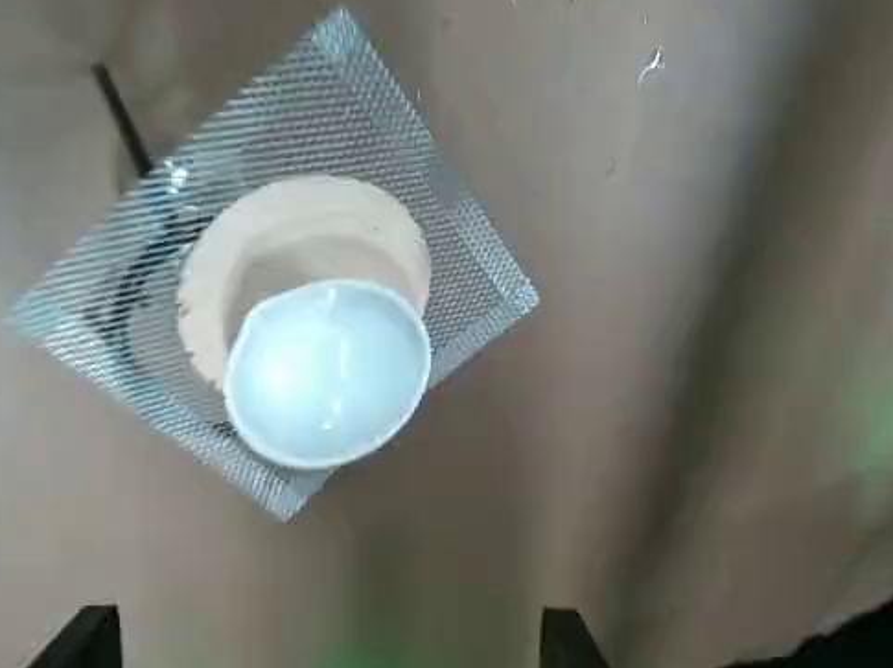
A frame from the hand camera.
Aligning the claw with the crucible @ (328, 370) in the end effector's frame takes zero inches left and two inches up.
